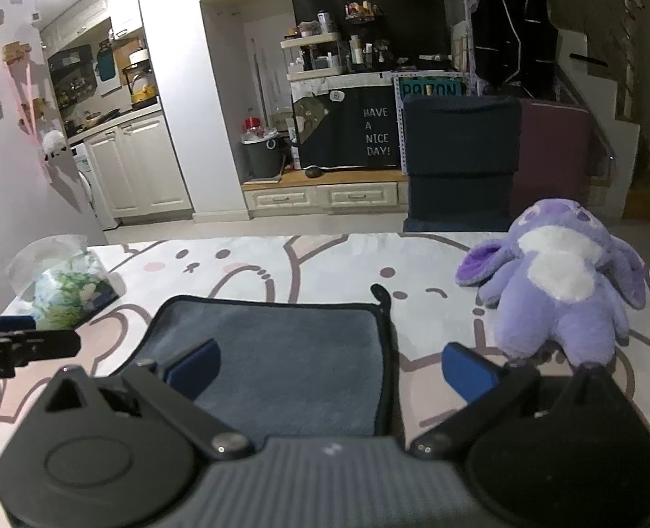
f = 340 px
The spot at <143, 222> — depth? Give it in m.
2.595 m

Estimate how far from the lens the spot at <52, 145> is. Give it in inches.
32.4 in

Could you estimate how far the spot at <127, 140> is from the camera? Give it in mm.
2103 mm

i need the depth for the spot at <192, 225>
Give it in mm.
2389 mm

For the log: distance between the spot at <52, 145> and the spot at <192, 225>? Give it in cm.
157.0 cm

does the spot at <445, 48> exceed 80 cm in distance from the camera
Yep

